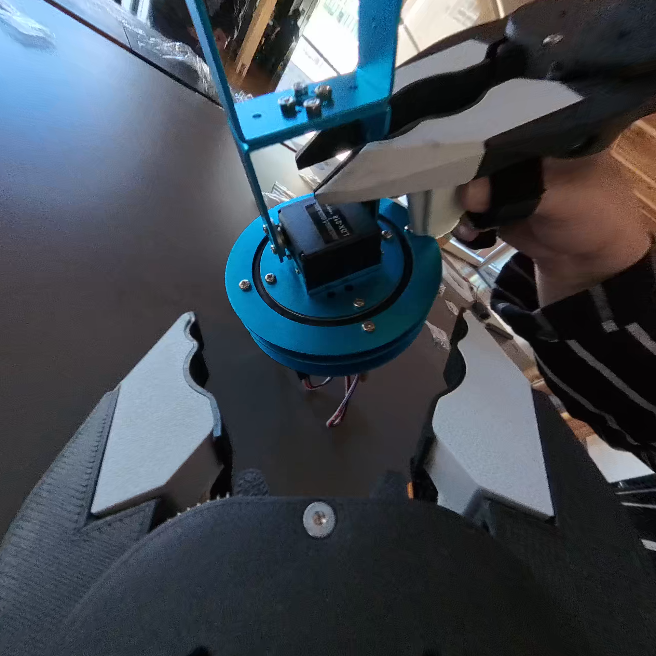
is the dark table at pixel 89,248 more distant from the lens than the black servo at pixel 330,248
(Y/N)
Y.
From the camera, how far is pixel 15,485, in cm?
9.7 cm.
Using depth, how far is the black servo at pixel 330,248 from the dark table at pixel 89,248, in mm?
150 mm.
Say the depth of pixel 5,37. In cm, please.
22.7 cm.
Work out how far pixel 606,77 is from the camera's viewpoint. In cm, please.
10.4 cm.
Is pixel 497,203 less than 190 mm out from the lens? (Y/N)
Y.
